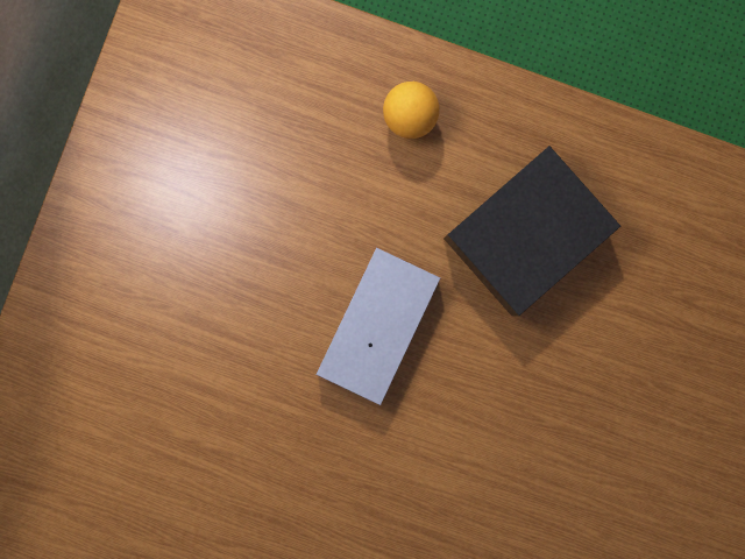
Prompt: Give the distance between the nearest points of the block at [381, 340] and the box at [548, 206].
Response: ~37mm.

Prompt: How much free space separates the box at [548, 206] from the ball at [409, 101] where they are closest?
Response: ~106mm.

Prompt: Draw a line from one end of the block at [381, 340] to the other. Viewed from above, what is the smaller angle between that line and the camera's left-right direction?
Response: ~65°.

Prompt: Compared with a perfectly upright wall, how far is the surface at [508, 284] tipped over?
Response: ~90°.

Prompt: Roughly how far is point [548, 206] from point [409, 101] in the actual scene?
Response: ~200mm.

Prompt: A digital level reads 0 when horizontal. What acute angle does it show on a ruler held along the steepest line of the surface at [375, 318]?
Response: ~0°.

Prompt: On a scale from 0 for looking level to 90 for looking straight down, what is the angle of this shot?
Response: ~88°.

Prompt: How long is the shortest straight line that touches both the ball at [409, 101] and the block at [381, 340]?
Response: ~135mm.

